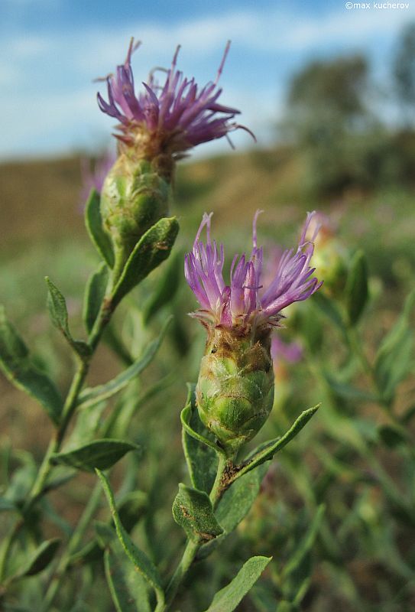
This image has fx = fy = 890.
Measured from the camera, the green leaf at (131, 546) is 9.0 centimetres away.
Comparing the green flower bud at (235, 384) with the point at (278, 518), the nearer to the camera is the green flower bud at (235, 384).
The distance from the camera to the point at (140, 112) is 10.4 centimetres.
